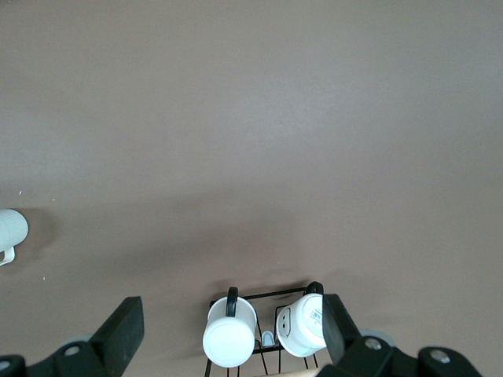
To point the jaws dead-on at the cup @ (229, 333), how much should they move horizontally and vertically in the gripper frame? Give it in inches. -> To line the gripper up with the cup @ (229, 333) in its own frame, it should move 1.0 in to the left and 8.4 in down.
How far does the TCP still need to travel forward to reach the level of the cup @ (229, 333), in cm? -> Depth-wise, along the approach, the cup @ (229, 333) lies in front of the fingers by 31.2 cm.
